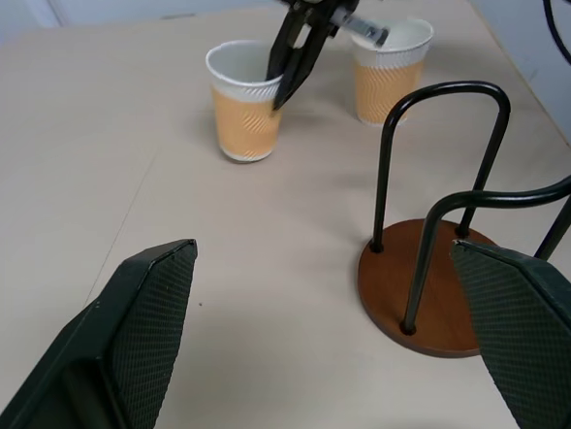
### Estimate how far the surface at x=260, y=247 lies from the surface at x=550, y=174 in the physical scene. I need it in meters. Tell me briefly.
It comes to 0.248 m.

### Work out whether the surface at x=533, y=200 or the surface at x=550, y=174 is the more distant one. Tell me briefly.
The surface at x=550, y=174 is further.

### What's the distance from my viewpoint to the surface at x=138, y=208 (meters)? Tell me briefly.
About 0.345 m.

